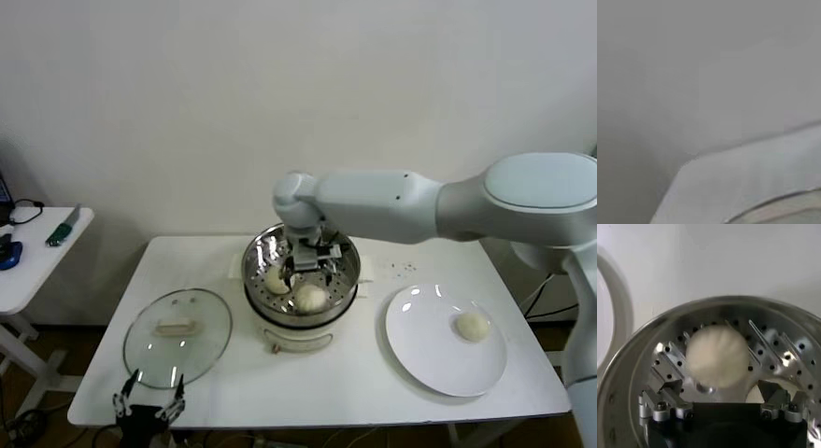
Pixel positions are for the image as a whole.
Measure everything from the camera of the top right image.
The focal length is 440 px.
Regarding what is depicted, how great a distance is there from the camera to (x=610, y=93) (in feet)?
2.67

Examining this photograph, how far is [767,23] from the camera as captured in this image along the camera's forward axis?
724 mm

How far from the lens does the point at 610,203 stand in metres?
0.88

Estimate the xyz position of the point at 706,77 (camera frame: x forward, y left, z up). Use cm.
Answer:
(77.1, 0.1, 5.8)

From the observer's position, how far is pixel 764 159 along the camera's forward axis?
67.7 centimetres

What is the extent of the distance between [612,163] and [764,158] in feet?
1.03

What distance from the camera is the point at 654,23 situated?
762 mm

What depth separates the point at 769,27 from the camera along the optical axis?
0.72 meters

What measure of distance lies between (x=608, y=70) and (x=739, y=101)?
9.12 inches

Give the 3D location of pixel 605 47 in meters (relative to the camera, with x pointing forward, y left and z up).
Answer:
(0.792, 0.169, 0.108)

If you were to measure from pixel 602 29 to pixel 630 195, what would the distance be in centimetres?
30.8

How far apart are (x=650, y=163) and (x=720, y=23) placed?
29.0 centimetres

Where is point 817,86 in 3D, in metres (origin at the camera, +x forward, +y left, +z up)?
(0.736, -0.187, 0.043)

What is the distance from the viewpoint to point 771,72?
0.74 m

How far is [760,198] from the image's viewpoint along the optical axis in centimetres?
55.8

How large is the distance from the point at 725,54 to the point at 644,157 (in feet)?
0.81

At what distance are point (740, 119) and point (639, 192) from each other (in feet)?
0.81

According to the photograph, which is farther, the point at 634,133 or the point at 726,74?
the point at 634,133

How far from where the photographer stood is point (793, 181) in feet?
1.89
